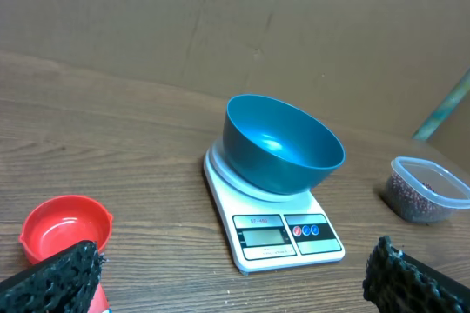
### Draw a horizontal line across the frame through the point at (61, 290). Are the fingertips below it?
no

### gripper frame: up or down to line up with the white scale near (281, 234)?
down

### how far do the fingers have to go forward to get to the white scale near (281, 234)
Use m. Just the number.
0.188

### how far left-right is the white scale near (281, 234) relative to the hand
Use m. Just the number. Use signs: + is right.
0.050

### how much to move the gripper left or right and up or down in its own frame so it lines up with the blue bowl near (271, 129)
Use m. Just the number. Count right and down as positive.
(0.051, 0.086)

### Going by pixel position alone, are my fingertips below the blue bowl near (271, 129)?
yes

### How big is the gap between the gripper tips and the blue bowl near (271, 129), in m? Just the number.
0.368

